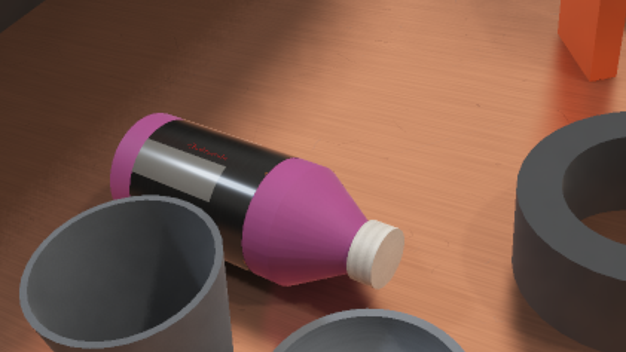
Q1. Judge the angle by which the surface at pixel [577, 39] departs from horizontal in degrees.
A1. 90

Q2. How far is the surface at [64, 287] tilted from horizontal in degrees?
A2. 82

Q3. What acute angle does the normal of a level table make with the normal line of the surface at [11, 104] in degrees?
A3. 0

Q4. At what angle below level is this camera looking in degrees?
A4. 40

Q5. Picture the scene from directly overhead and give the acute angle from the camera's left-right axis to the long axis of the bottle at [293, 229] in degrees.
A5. 34

